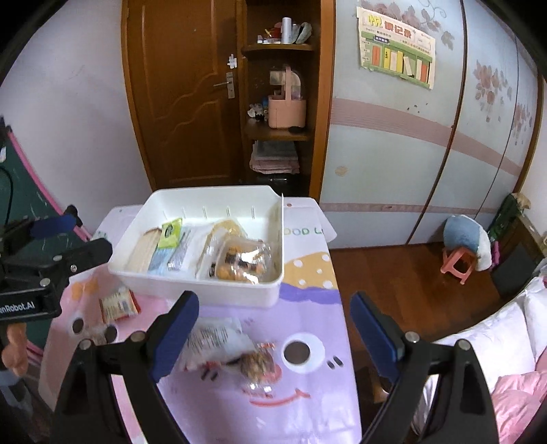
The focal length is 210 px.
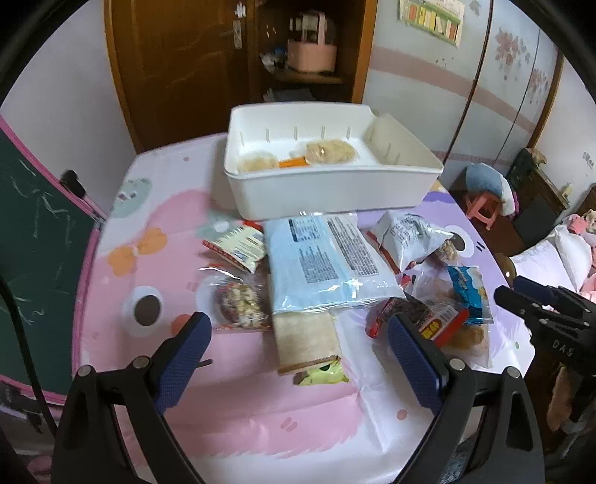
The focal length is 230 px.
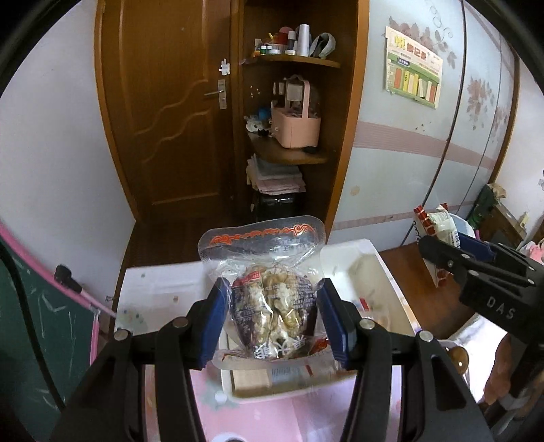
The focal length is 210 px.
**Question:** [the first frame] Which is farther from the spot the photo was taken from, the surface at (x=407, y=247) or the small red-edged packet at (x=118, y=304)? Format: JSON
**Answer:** {"estimate": "surface at (x=407, y=247)"}

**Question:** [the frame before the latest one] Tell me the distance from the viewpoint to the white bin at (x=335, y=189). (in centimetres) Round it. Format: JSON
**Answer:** {"estimate_cm": 28}

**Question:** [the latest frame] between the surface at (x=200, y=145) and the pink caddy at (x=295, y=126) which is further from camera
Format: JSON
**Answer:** {"estimate": "surface at (x=200, y=145)"}

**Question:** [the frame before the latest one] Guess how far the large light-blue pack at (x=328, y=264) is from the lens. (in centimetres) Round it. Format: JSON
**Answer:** {"estimate_cm": 22}

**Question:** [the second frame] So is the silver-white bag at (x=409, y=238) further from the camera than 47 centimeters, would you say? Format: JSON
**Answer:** {"estimate": false}

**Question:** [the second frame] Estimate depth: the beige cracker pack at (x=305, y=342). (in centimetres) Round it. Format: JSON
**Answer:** {"estimate_cm": 19}

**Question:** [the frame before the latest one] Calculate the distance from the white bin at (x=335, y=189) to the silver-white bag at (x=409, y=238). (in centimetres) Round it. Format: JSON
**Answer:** {"estimate_cm": 11}

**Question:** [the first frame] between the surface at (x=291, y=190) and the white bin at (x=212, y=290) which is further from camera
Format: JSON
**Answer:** {"estimate": "surface at (x=291, y=190)"}

